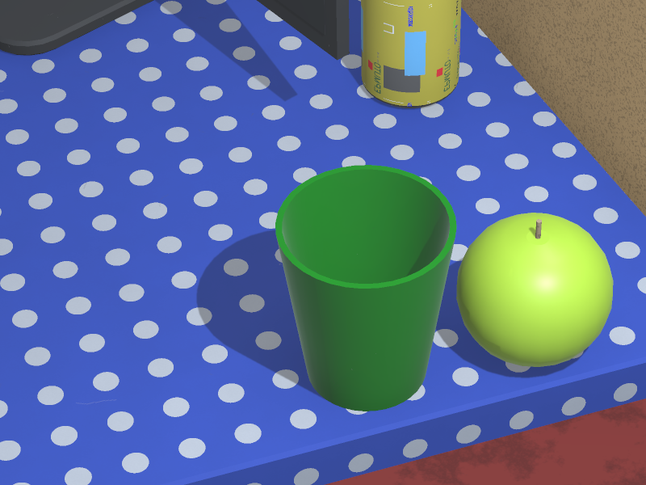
With the spot at (379,285) as zero, what's the depth of the spot at (560,82)? Round it.
Roughly 21 centimetres.

What's the camera's distance to the cup @ (366,244)? Round it.
That's 106 centimetres.

Now find how far the cup @ (366,244) is from the spot at (379,285). Round it.
8 centimetres or so.

At what distance from the camera does the spot at (597,215) appear? Round it.
114 centimetres, roughly.

What's the z-distance of the spot at (285,18) from the camera? Round it.
115 centimetres, roughly.

i need the depth for the spot at (215,217)
Round it.
Roughly 115 centimetres from the viewpoint.

How far is the spot at (411,62) from the spot at (285,18)? Round it.
approx 8 centimetres

What's the camera depth reading for the spot at (367,0)? Round it.
Estimated at 117 centimetres.

